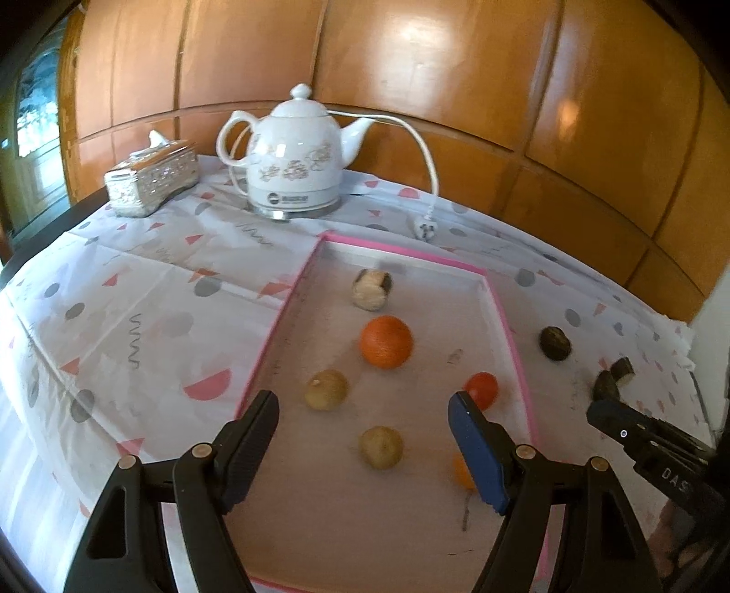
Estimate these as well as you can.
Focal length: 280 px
the partly hidden orange fruit at (386, 340) grasp width - 0.038 m
farther object (the partly hidden orange fruit at (386, 340) | the white electric kettle) - The white electric kettle
the yellowish fruit at (328, 387) breadth - 0.029 m
